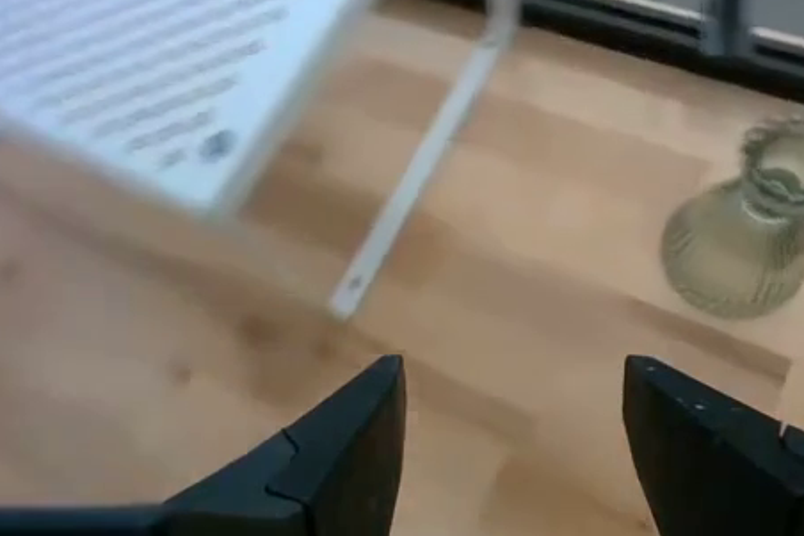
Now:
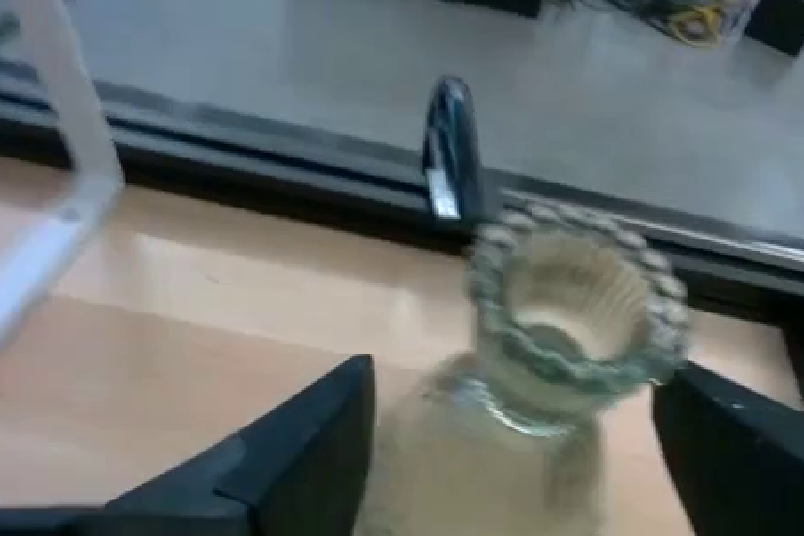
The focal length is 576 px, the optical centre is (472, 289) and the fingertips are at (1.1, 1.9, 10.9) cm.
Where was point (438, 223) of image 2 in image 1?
[707, 59]
